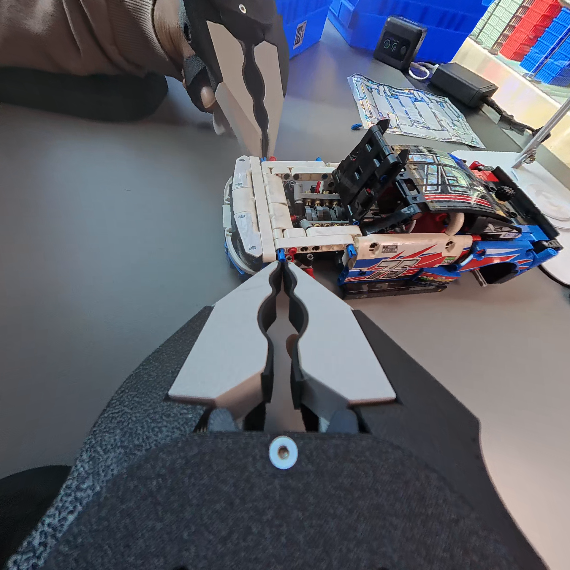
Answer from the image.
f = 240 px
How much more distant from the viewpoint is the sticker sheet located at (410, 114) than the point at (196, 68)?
approx. 188 mm

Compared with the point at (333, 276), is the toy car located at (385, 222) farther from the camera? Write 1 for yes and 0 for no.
0

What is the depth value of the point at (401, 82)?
approx. 452 mm

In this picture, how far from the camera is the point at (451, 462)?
approx. 52 mm

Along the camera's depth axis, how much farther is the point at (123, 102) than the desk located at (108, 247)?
approx. 71 mm

